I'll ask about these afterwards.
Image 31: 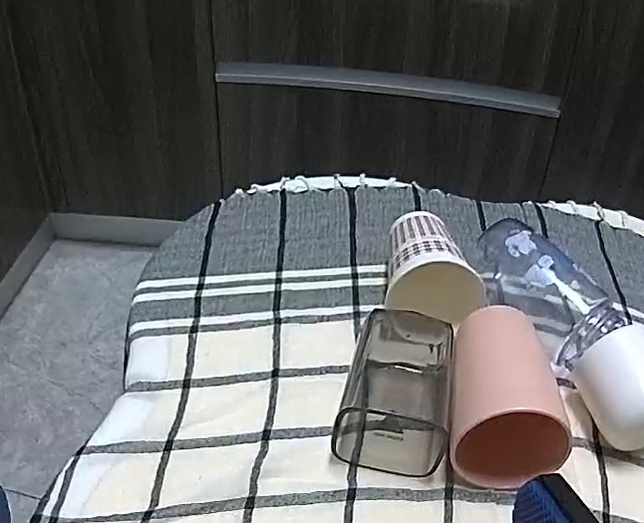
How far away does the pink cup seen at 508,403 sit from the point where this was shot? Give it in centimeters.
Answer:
It's about 33.0 cm away.
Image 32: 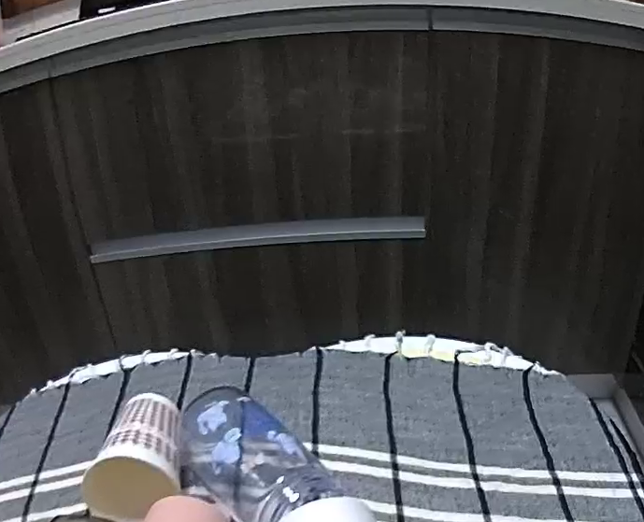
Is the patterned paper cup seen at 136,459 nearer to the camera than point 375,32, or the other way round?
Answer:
It's the patterned paper cup seen at 136,459.
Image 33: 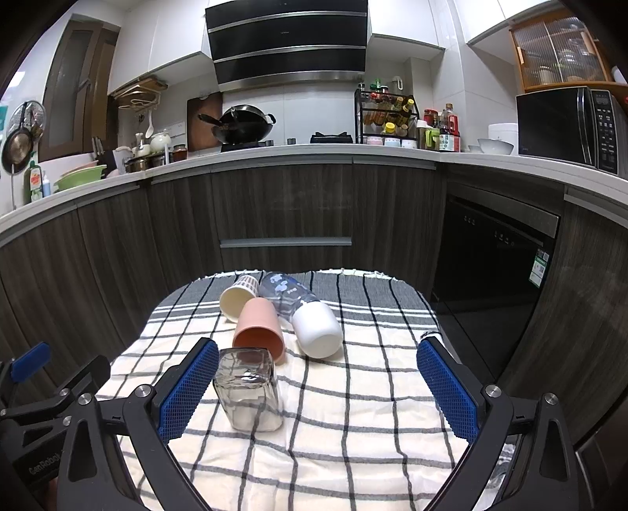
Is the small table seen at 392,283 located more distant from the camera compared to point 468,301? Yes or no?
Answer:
No
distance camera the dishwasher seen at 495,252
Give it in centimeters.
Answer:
Somewhere near 58.7 cm.
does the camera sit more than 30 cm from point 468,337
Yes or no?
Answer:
Yes
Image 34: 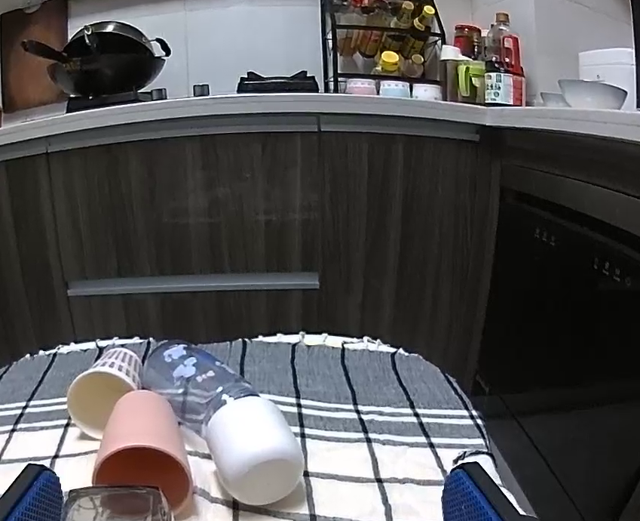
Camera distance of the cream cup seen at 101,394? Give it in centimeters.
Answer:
Around 38.1 cm.
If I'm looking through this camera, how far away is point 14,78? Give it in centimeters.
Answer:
129.3 cm.
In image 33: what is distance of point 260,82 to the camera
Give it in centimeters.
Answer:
Maybe 112.4 cm.
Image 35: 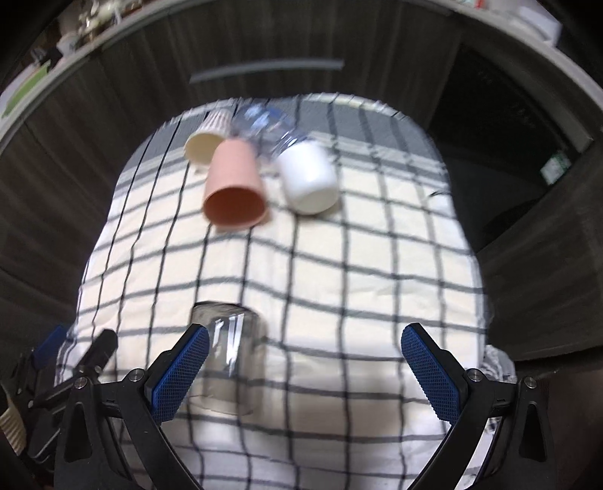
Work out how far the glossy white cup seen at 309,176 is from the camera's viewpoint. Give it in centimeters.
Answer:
I'd estimate 23.5 cm.
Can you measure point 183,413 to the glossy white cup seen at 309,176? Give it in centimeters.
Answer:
Roughly 29.6 cm in a straight line.
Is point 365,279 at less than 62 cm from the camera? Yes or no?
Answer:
Yes
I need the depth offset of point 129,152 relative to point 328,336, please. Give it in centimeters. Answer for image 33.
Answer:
Just about 81.2 cm.
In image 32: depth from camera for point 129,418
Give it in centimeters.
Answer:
About 40.0 cm from the camera.
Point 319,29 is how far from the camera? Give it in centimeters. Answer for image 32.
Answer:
81.5 cm from the camera.
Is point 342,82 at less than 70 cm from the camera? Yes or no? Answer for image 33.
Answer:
No
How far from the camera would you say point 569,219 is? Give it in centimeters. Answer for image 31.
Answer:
59.4 cm or so.
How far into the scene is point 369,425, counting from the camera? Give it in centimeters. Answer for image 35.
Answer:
It's about 18.7 cm away.
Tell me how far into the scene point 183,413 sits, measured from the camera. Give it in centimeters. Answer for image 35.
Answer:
18.9 cm.
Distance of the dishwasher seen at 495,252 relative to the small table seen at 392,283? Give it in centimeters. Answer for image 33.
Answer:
They're about 37.2 cm apart.
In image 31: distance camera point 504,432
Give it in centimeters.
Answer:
It's 37.4 cm away.
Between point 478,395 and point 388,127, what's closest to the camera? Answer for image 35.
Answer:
Point 478,395 is closer.
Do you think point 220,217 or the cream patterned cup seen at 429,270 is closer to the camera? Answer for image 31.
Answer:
The closer one is the cream patterned cup seen at 429,270.
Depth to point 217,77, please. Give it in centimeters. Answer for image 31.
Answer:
It's 101.6 cm away.
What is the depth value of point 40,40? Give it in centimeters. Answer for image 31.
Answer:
Approximately 98.5 cm.
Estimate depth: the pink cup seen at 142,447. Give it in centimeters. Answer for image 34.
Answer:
The depth is 28.0 cm.
